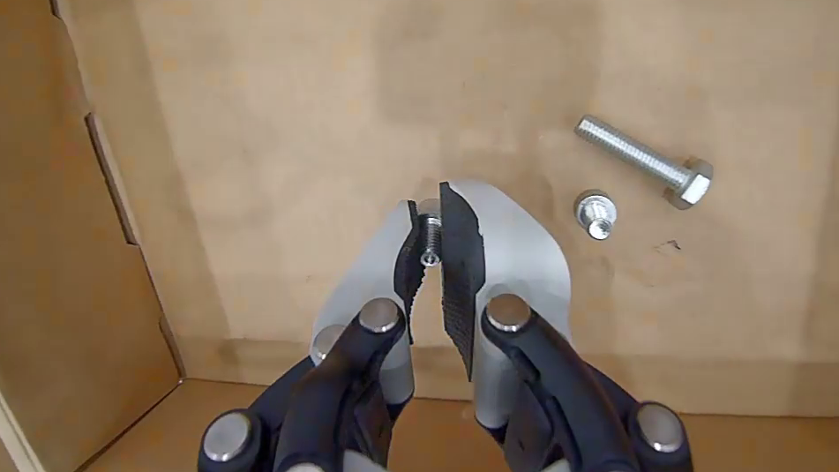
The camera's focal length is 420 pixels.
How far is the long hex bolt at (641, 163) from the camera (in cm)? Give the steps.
True size ≈ 3.5 cm
Edge pixels: (593, 144), (707, 191)
Size in the image = √((707 - 593)² + (191 - 144)²) = 123 px
Distance = focal length · true size / size in the image = 420 · 3.5 / 123 = 12.0 cm
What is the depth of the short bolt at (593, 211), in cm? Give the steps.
True size ≈ 1.4 cm
Edge pixels: (580, 198), (611, 229)
Size in the image = √((611 - 580)² + (229 - 198)²) = 44 px
Distance = focal length · true size / size in the image = 420 · 1.4 / 44 = 13.4 cm
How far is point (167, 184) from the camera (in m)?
0.172
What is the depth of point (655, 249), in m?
0.138
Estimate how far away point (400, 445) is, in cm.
15.4
